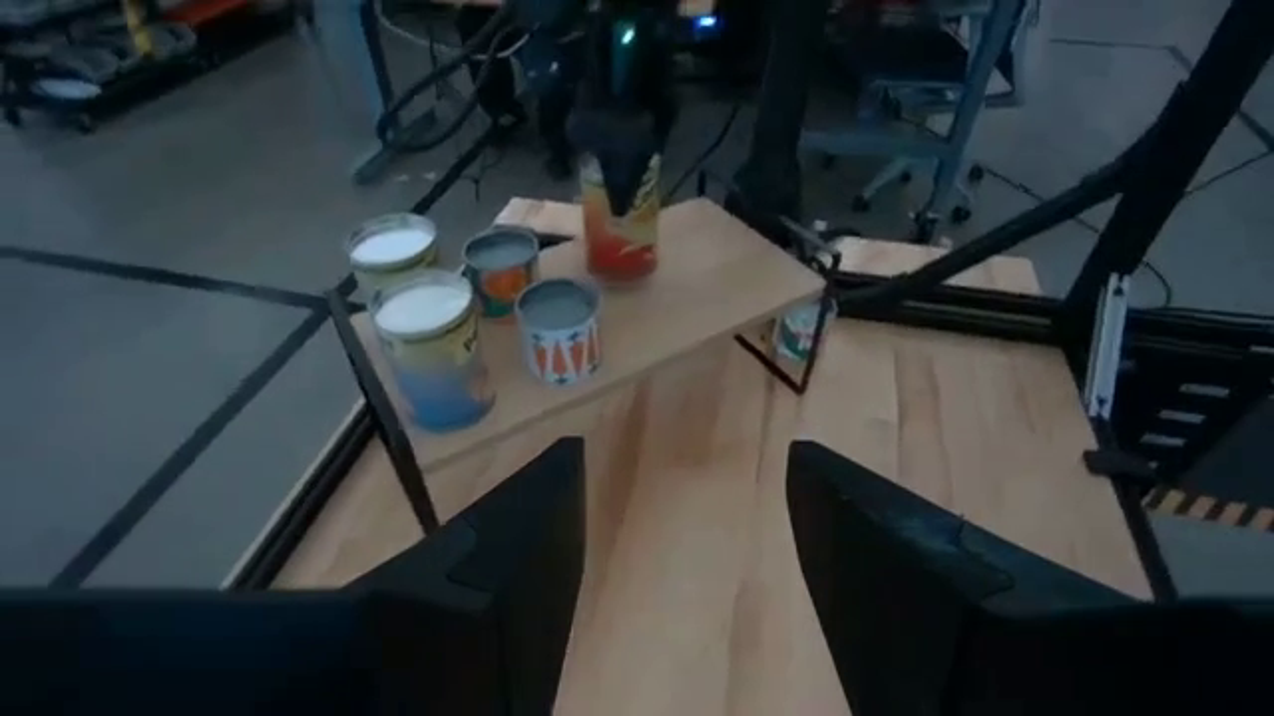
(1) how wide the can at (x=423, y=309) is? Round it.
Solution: 6 cm
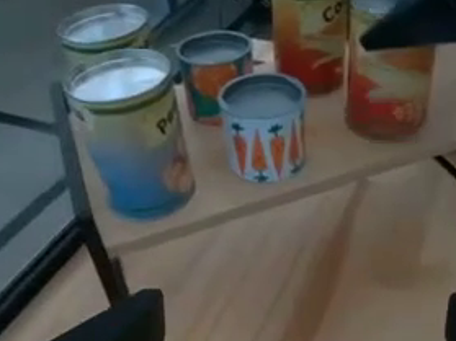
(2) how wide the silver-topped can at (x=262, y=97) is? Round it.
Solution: 6 cm
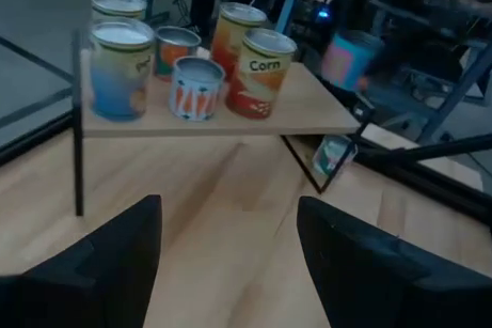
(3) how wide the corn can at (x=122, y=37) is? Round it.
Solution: 6 cm
